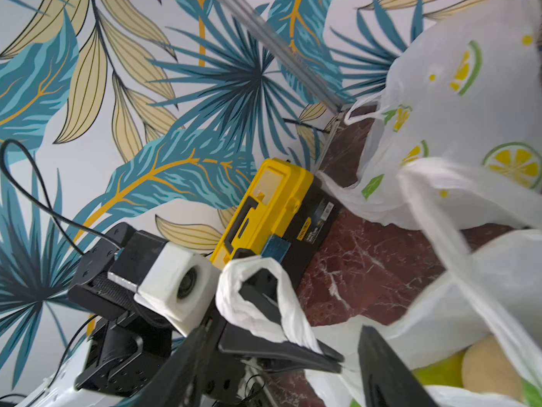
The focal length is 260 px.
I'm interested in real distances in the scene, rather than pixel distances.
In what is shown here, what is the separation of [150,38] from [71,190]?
351mm

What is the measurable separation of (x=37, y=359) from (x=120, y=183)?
1.298 ft

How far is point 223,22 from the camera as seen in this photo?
0.65 meters

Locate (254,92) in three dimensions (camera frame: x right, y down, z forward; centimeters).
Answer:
(-4.6, -29.2, 71.9)

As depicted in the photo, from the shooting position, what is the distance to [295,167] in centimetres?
57.2

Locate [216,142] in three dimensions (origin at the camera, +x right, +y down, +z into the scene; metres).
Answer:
(-0.144, -0.154, 0.693)

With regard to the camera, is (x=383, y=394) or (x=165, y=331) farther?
(x=165, y=331)

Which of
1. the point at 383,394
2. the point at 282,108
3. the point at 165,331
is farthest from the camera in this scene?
the point at 282,108

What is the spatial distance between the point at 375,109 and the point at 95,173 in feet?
2.17

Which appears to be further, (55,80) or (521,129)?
(55,80)

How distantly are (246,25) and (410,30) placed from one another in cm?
40.3

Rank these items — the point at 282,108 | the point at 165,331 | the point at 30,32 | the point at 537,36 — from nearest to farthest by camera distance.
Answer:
the point at 165,331 → the point at 537,36 → the point at 30,32 → the point at 282,108

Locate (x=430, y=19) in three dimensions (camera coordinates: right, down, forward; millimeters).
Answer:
(290, -311, 445)

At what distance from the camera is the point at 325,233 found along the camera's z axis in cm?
63.8

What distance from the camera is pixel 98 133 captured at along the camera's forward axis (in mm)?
564

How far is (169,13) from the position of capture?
58.3cm

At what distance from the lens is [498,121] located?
33.2 cm

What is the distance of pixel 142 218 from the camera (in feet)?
2.10

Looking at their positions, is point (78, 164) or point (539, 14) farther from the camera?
point (78, 164)

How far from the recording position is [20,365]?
23.14 inches

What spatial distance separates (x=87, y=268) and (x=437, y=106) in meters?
0.49

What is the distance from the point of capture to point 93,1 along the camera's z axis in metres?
0.52

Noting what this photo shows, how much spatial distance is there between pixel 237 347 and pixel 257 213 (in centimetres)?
40.2
